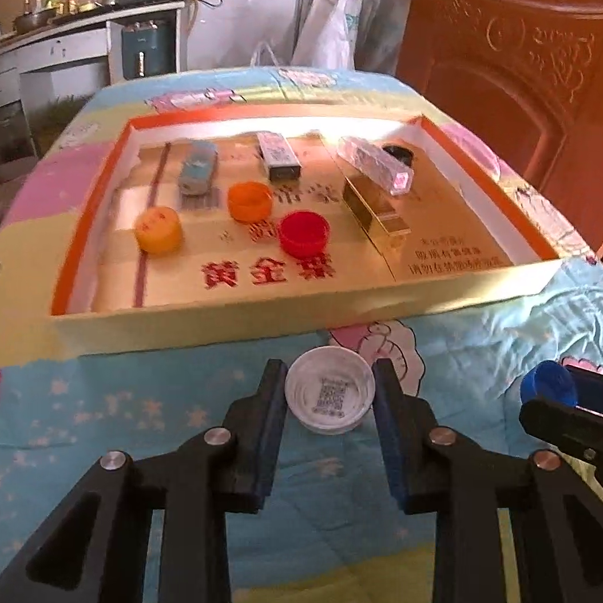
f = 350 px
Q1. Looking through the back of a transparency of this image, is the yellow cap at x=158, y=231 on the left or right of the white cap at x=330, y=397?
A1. Right

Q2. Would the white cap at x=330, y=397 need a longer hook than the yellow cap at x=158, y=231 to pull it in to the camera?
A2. No

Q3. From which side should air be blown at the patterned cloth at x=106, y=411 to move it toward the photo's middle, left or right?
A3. Left

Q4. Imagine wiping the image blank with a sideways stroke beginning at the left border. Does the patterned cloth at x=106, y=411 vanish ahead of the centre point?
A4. Yes

